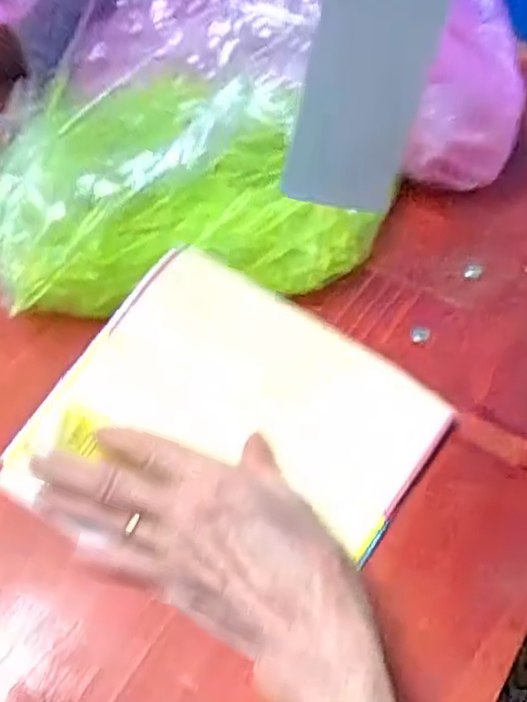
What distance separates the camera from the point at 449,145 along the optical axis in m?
0.487

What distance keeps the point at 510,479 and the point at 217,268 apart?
190 mm

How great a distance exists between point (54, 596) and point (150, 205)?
23.0 cm

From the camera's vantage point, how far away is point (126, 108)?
0.455 metres

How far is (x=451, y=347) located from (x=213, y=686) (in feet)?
0.781

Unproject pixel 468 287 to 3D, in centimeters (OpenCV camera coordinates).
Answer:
(12.9, -3.8, 45.9)

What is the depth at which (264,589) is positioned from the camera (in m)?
0.278

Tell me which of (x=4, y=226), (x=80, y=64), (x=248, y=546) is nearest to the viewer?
(x=248, y=546)

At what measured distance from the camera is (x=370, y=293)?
448mm

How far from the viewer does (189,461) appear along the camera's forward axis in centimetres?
31.8

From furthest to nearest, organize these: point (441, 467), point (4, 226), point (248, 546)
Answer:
point (4, 226), point (441, 467), point (248, 546)

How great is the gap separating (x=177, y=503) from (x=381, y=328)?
0.179m

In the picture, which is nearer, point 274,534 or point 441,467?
point 274,534

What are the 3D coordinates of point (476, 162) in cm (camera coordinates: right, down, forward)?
(14.1, -12.3, 49.2)

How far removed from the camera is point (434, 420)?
38.8cm

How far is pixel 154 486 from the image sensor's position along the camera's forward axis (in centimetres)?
31.4

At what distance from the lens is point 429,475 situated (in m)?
0.372

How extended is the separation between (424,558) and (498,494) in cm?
5.4

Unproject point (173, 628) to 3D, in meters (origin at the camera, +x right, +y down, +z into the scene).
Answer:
(-0.040, 0.124, 0.307)

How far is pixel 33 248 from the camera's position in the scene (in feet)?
1.367

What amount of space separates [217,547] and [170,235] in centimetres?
21.0

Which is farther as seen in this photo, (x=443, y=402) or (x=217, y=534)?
(x=443, y=402)
